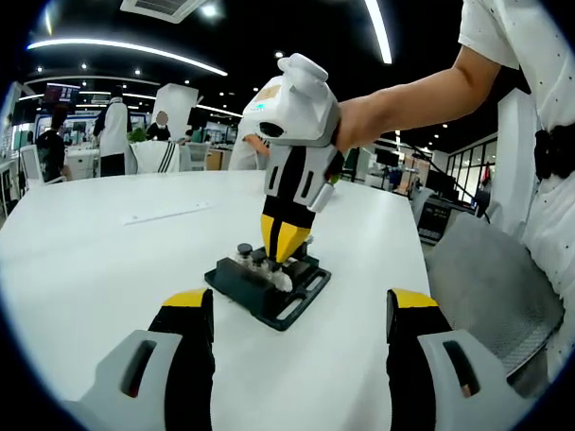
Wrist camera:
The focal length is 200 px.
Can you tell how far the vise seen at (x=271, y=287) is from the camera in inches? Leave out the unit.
8.3

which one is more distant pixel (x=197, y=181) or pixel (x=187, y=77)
pixel (x=187, y=77)

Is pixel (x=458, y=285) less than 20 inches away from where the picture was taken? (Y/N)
Y

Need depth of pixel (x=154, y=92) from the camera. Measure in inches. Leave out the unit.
143.8

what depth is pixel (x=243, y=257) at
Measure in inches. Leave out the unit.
9.6

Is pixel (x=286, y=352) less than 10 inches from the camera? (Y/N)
Y

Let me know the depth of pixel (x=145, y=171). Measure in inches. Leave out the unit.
33.2

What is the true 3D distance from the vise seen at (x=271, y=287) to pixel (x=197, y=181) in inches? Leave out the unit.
31.6

